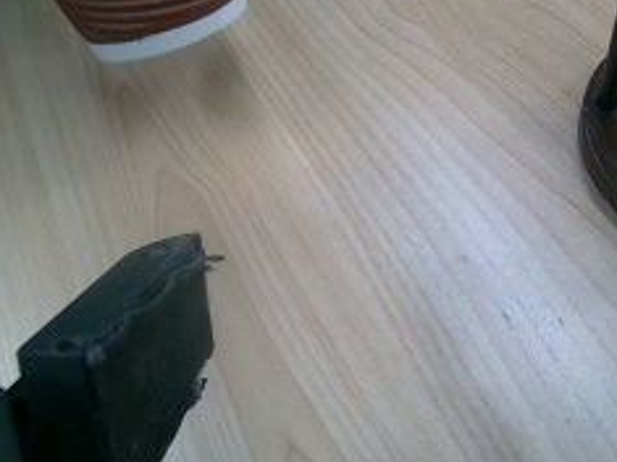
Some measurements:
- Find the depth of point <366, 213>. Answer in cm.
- 21.3 cm.
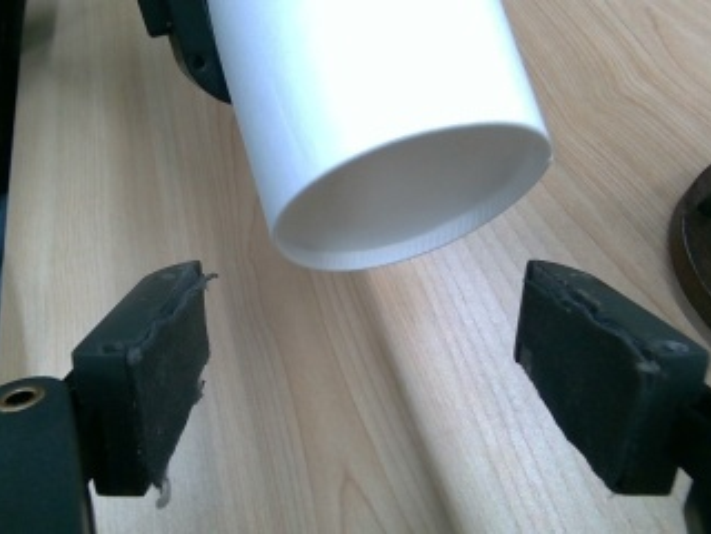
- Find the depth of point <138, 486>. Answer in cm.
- 6.9 cm.
